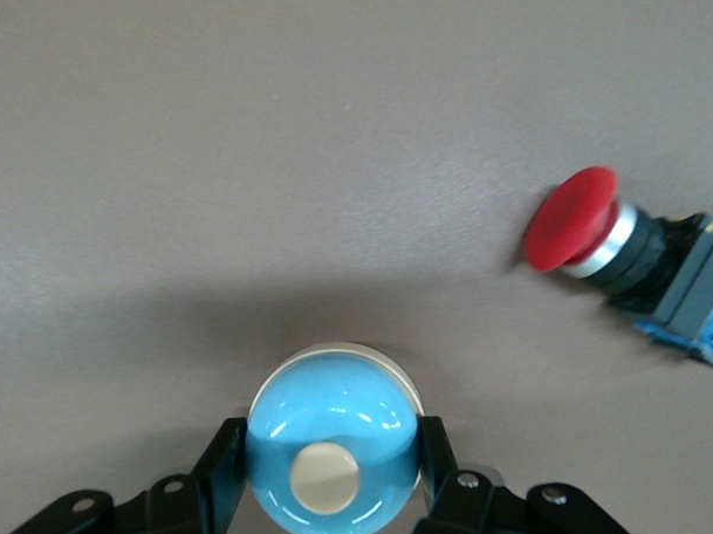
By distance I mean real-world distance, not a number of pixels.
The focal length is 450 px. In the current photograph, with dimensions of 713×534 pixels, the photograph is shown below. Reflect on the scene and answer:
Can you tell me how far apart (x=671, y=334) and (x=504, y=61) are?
0.359ft

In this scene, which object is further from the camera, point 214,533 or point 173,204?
point 173,204

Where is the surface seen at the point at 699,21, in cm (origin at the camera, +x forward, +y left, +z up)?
(16.3, -12.5, 8.9)

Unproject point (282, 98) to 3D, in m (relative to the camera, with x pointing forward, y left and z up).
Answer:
(0.166, 0.027, 0.061)

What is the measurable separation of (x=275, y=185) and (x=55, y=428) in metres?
0.122

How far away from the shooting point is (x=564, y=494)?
0.102 m

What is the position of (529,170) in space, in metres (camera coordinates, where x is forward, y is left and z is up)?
(0.165, -0.063, 0.035)

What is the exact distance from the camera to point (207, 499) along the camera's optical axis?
117 mm

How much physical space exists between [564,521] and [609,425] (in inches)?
3.37

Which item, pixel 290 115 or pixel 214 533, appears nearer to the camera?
pixel 214 533

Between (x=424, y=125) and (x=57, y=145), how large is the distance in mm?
135

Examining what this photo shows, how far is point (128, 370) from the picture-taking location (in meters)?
0.167

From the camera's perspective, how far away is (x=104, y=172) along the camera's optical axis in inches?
6.58

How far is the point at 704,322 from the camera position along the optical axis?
0.446 ft

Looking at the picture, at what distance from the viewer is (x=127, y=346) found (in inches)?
6.58

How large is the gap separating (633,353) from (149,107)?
0.657 feet

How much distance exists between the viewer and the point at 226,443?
0.137 metres

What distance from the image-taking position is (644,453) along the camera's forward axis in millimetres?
164

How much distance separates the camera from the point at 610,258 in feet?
0.447

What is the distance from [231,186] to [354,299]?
0.200 feet
